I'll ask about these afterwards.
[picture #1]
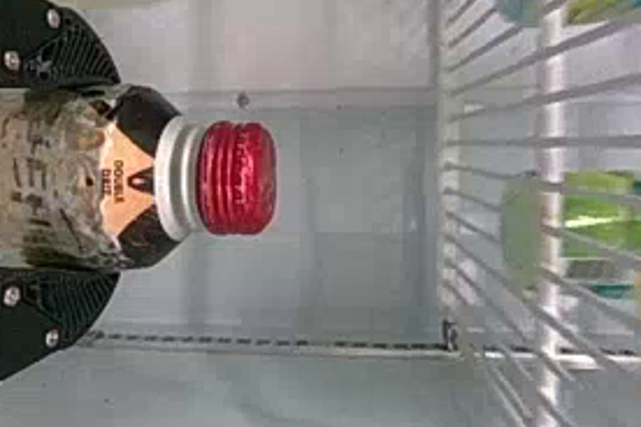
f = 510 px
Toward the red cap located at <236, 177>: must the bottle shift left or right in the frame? Right
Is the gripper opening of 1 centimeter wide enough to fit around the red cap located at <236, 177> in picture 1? No
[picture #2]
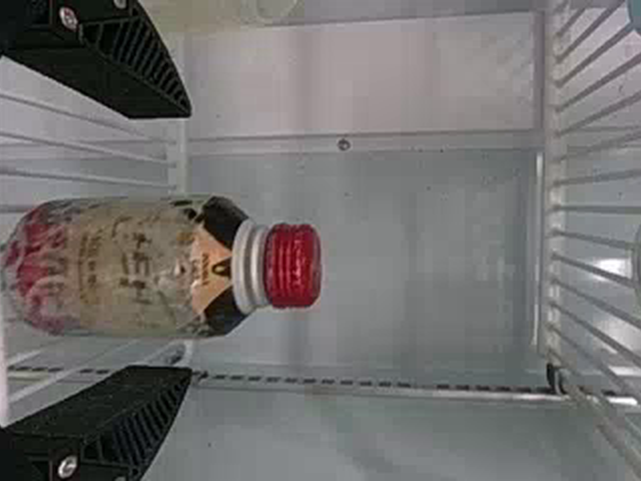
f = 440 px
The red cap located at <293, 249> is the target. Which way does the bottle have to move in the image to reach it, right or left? Right
